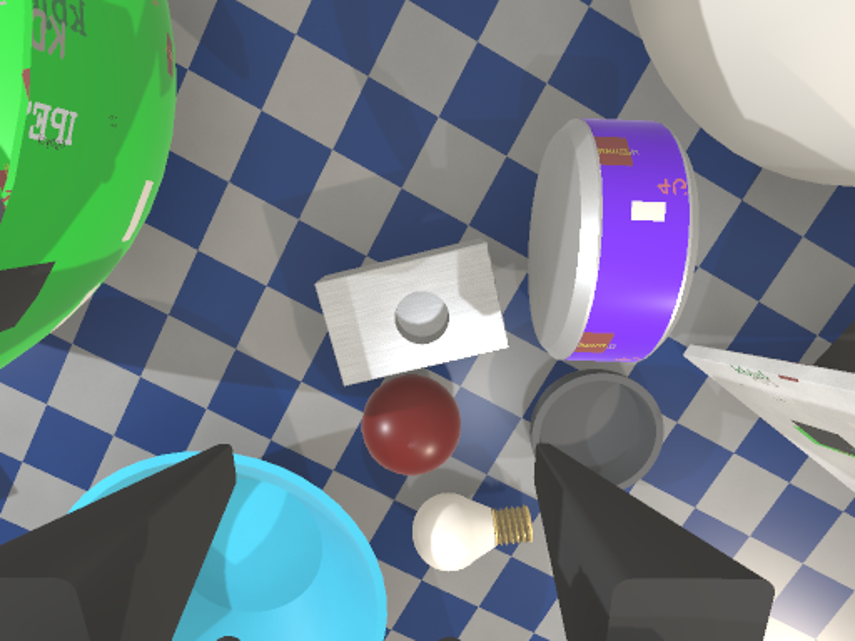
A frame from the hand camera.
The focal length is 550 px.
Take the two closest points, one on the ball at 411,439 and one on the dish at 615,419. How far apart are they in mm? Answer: 32
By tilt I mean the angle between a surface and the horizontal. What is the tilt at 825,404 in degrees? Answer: 79
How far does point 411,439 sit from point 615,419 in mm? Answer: 102
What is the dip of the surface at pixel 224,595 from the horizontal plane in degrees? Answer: 0
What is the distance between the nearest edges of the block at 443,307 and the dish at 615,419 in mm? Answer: 30
